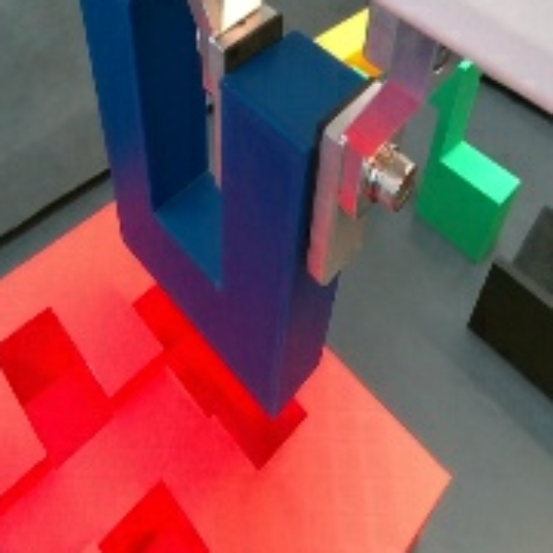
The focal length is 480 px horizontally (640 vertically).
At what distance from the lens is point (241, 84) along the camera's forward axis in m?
0.129

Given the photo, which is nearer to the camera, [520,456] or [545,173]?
[520,456]

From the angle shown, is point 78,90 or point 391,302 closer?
point 391,302

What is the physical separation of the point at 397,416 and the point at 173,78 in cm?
20.7

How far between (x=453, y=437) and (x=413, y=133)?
0.243 m

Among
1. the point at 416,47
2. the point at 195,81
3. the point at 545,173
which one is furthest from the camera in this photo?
the point at 545,173

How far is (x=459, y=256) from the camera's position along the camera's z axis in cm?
37.7

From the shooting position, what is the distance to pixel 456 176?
36.1 centimetres

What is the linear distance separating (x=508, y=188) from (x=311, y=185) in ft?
0.903

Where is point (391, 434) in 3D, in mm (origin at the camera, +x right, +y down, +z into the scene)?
(55, 57, 232)

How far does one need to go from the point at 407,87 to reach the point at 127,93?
102 mm

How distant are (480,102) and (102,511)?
45.4 cm

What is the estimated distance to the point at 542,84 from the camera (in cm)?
6.6

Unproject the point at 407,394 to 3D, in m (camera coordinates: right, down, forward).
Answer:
(0.083, 0.057, 0.309)

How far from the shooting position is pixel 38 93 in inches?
14.62

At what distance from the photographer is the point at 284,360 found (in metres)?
0.169

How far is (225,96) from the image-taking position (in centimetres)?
13.1

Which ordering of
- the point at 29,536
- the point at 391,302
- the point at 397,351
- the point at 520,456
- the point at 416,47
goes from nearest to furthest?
the point at 416,47
the point at 29,536
the point at 520,456
the point at 397,351
the point at 391,302

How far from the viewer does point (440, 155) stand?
1.198ft

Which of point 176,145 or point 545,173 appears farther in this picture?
point 545,173

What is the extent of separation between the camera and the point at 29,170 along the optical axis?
366 millimetres

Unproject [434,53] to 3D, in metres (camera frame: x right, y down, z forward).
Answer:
(0.031, -0.033, 0.097)

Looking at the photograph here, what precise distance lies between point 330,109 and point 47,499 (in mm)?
185
